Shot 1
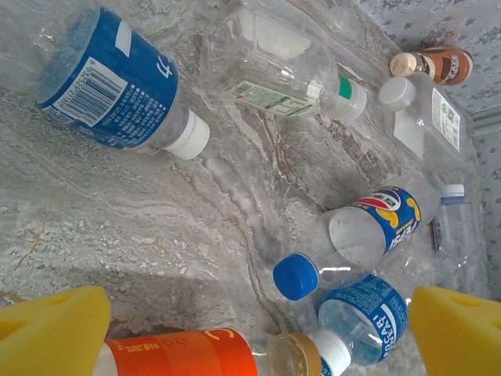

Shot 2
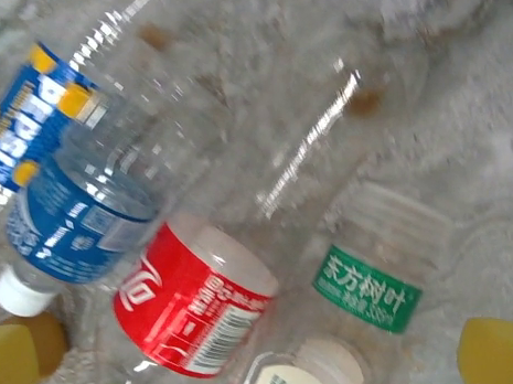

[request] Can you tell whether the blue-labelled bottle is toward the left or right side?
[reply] left
